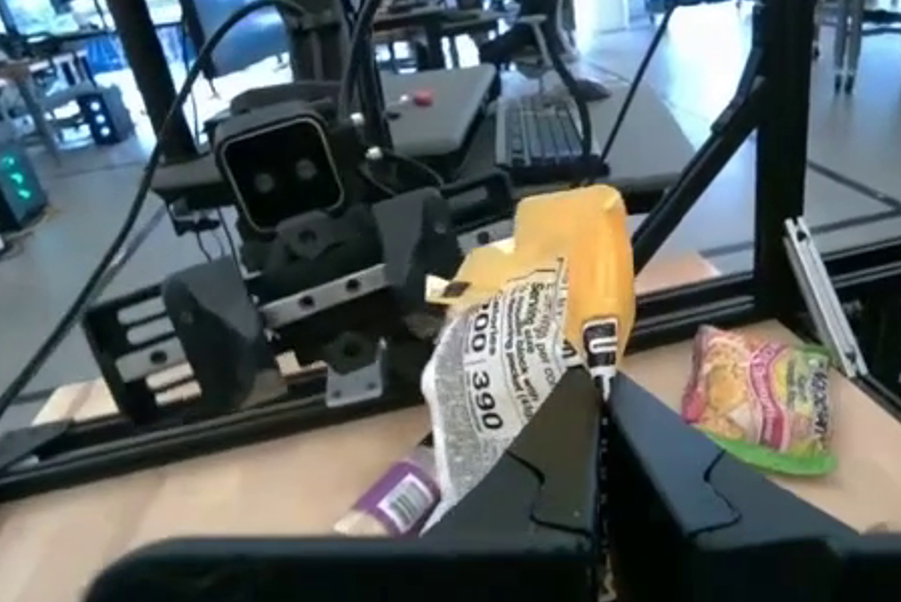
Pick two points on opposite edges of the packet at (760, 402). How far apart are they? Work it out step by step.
True size ≈ 10.4 cm
Edges: (686, 388), (828, 416)
Apparent size = sqrt((828 - 686)^2 + (416 - 388)^2) = 145 px
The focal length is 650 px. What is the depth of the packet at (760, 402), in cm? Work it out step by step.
Depth = focal length * true size / apparent size = 650 * 10.4 / 145 = 46.6 cm
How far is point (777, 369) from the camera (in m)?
0.508
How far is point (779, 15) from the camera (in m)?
0.521
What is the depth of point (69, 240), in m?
3.771
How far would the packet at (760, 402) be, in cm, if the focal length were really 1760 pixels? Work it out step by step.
Depth = focal length * true size / apparent size = 1760 * 10.4 / 145 = 126.2 cm
